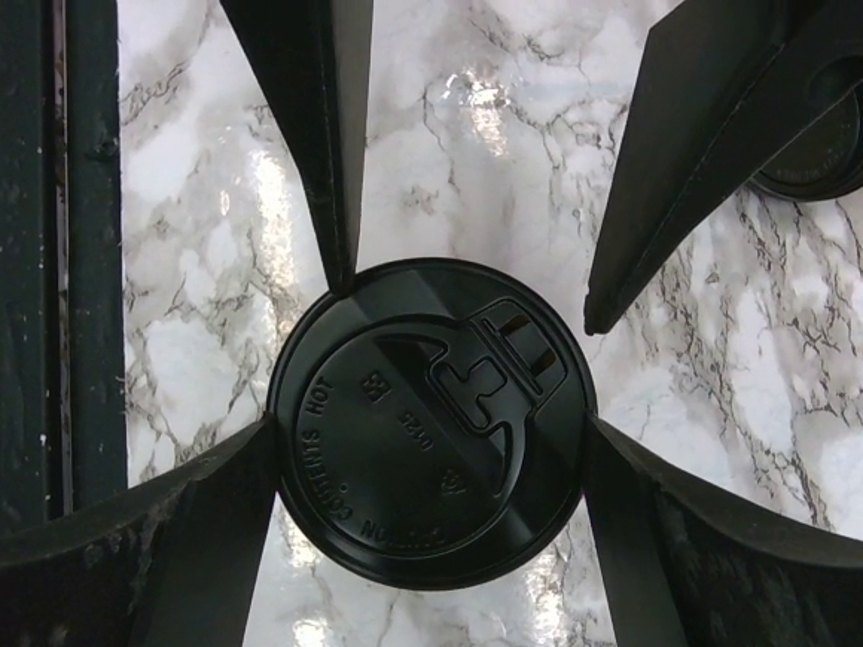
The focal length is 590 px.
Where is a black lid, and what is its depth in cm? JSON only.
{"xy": [433, 390], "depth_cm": 14.7}
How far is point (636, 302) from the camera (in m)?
0.271
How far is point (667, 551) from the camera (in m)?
0.088
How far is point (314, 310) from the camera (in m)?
0.150
